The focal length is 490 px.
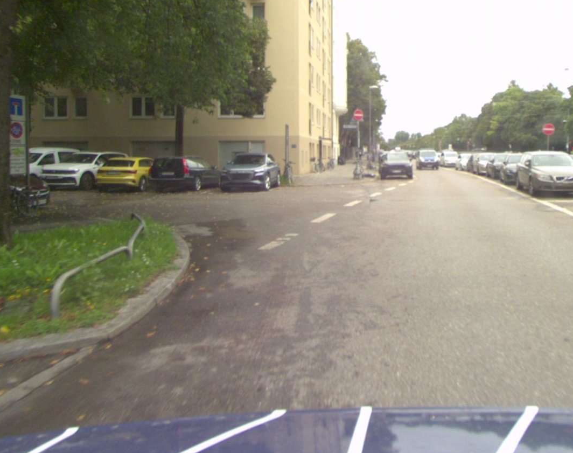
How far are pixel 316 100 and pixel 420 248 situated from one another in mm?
30052

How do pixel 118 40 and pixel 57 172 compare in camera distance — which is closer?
pixel 118 40

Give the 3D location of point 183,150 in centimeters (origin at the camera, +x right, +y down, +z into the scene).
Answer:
(-488, -389, 2528)

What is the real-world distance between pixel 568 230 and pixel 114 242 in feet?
26.0

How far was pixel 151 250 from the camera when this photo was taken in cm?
772

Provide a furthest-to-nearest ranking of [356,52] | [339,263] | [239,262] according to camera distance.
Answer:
[356,52], [239,262], [339,263]

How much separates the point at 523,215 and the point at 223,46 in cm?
819

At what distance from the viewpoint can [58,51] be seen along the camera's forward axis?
50.1 feet

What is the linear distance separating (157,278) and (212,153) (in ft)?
81.7

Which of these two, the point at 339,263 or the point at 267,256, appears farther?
the point at 267,256

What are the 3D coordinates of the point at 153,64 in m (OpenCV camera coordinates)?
(-3.07, -3.89, 12.02)

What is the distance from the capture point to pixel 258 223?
12023 mm

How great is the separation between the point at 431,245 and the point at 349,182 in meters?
17.7

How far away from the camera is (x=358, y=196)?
56.3 feet

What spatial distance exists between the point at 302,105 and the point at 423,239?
22.6 metres

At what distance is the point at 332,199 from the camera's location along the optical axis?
55.0 ft

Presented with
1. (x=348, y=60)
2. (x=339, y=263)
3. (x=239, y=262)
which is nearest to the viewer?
(x=339, y=263)

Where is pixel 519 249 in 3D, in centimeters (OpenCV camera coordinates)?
(374, 37, 741)

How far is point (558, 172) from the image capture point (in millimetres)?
14206

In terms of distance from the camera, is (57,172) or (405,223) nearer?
(405,223)

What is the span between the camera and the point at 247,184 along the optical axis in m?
19.7

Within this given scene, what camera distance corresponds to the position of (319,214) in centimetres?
1300

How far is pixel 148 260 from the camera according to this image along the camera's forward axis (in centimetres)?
719
